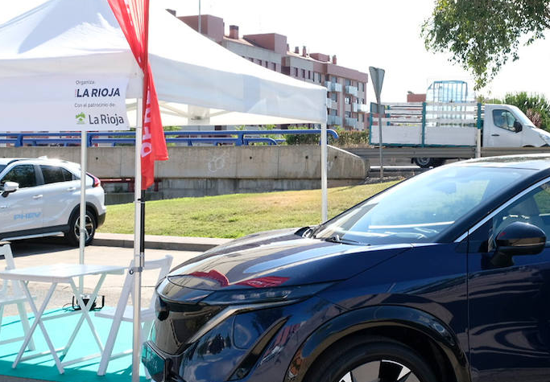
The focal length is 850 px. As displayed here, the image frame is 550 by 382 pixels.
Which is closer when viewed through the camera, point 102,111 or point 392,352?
point 392,352

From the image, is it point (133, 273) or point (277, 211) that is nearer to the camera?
point (133, 273)

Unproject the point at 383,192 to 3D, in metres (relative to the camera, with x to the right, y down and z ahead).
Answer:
(0.68, 0.01, 5.30)

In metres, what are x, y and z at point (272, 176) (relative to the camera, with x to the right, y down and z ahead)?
(-0.06, -0.42, 24.71)

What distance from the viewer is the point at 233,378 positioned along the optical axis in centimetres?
389

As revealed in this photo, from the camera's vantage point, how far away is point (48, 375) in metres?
6.25

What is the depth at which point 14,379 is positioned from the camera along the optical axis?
6231 mm

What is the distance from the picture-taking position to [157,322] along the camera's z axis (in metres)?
4.48

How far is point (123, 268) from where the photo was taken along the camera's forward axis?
6566 mm

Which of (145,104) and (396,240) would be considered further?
(145,104)

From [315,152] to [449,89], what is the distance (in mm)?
9023

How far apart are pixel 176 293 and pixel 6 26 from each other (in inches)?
174

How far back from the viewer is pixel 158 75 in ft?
21.5

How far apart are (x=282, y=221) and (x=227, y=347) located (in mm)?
12981

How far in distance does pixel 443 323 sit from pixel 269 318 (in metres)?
0.83

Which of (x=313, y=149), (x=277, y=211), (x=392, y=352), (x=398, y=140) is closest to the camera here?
(x=392, y=352)

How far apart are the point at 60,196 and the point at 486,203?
39.8 ft

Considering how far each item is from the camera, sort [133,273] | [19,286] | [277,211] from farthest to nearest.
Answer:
[277,211], [19,286], [133,273]

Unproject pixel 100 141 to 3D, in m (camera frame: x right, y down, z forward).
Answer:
(-6.60, -1.90, 33.00)

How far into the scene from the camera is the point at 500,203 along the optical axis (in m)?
4.33

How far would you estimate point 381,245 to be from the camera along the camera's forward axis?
4.21m

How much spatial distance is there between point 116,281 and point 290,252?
7269mm

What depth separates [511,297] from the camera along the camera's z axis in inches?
163
